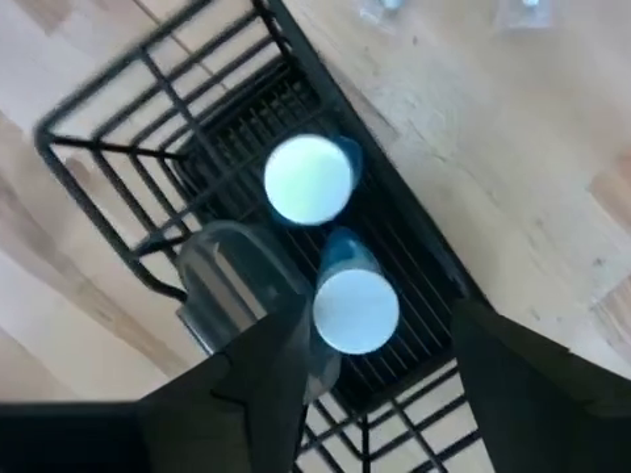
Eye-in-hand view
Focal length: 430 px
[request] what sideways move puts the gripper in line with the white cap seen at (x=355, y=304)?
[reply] left by 0.7 cm
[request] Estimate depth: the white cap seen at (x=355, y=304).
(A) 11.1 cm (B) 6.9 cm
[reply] A
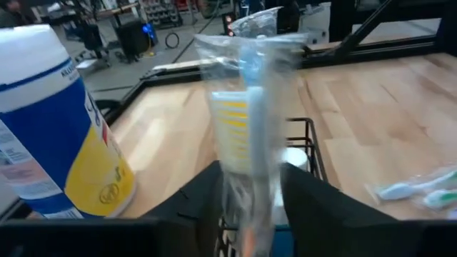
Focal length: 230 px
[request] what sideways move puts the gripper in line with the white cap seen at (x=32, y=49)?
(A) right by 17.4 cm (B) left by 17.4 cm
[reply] B
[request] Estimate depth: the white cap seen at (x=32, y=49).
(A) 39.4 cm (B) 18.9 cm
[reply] B
